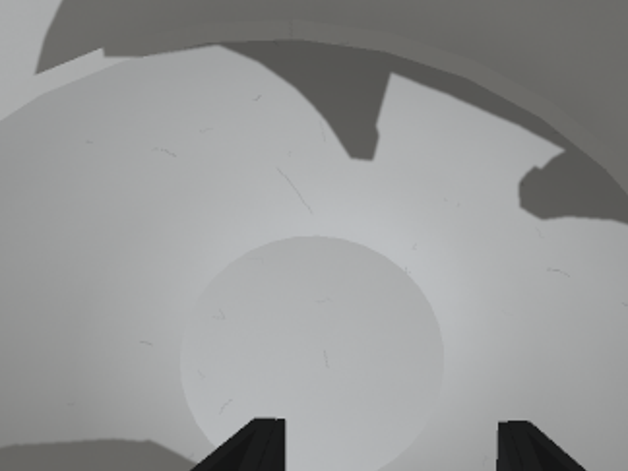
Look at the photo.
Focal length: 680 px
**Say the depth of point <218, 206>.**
Point <218, 206> sits about 0.163m away.

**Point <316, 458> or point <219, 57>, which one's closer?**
Point <219, 57> is closer to the camera.

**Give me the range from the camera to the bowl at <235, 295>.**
The bowl at <235, 295> sits about 0.173m away.

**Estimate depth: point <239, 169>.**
I'd say 0.155m.

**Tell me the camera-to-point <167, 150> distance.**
Looks like 0.145m.

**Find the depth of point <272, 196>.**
Approximately 0.163m.

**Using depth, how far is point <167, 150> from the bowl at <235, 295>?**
Estimated: 0.044m.

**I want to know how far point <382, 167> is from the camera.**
0.151m or so.

